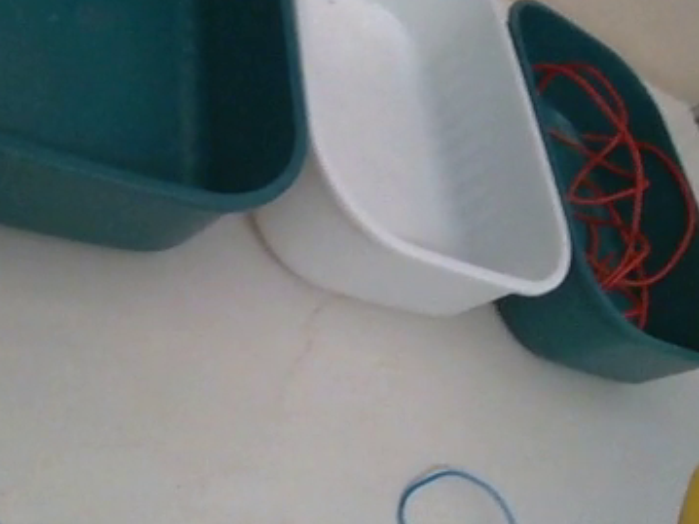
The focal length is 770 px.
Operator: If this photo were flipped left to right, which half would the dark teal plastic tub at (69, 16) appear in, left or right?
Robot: right
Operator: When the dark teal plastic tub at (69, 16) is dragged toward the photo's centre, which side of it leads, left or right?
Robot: right
